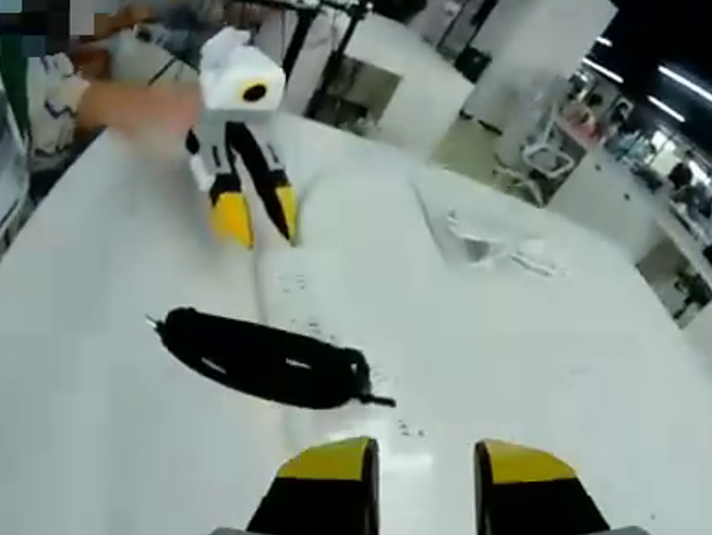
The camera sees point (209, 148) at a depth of 33.1 cm.
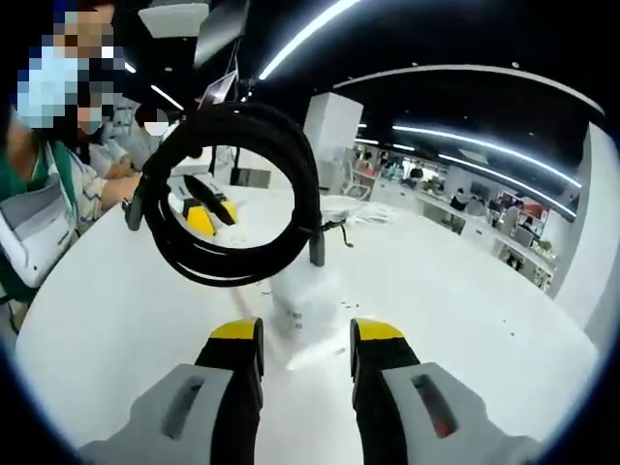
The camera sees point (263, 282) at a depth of 22.0 cm.
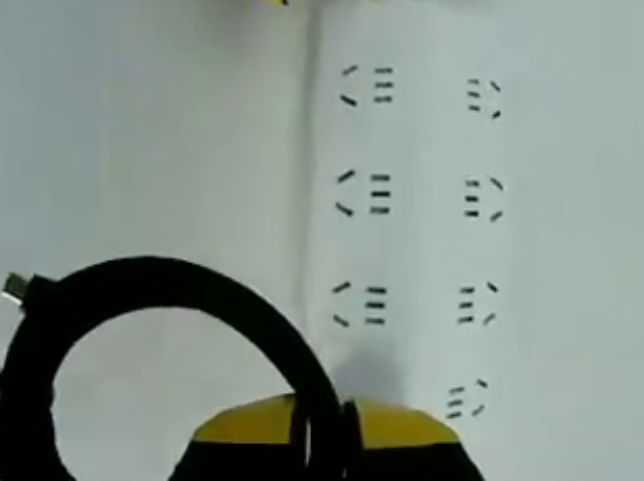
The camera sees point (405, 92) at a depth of 19.5 cm.
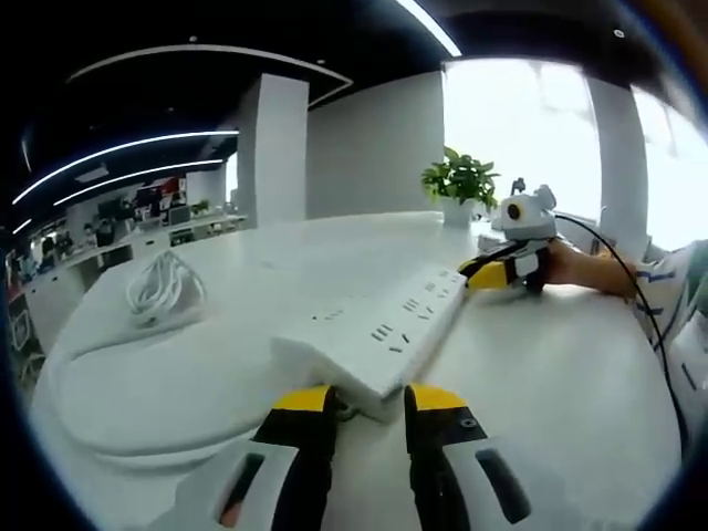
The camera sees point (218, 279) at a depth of 30.8 cm.
